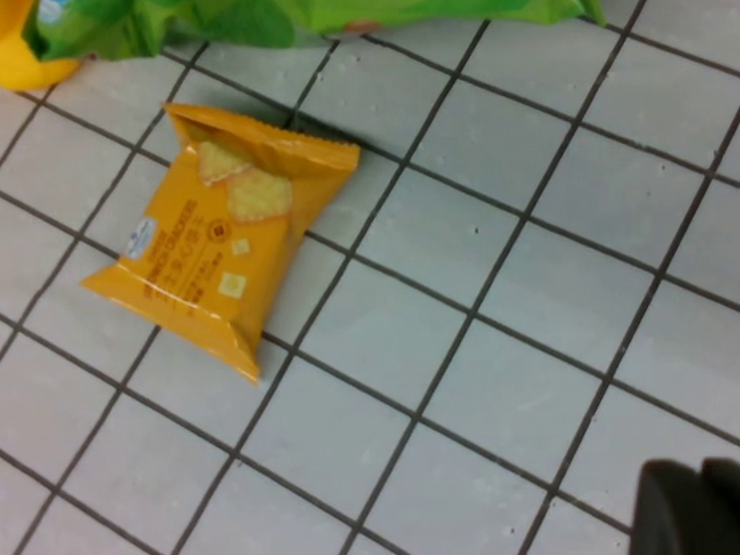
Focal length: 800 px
Operator: Depth estimate for the counter seen at 509,301, please.
Robot: roughly 10.5 inches
Operator: Please give distance of point 495,333 from the counter seen at 509,301.
Robot: roughly 0.5 inches
Operator: distance from point 559,222 to point 213,321?
Robot: roughly 4.7 inches
